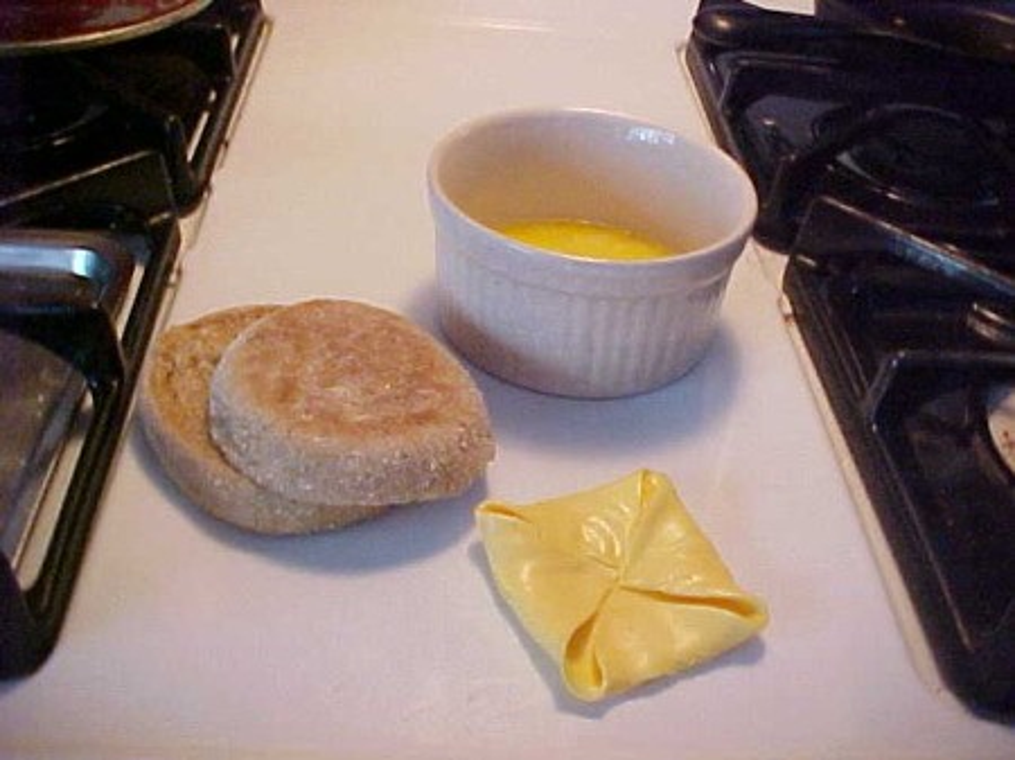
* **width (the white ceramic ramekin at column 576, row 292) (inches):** 4
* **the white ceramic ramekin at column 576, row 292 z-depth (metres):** 0.53
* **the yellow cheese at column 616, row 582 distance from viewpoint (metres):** 0.48
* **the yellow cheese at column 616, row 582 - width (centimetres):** 6
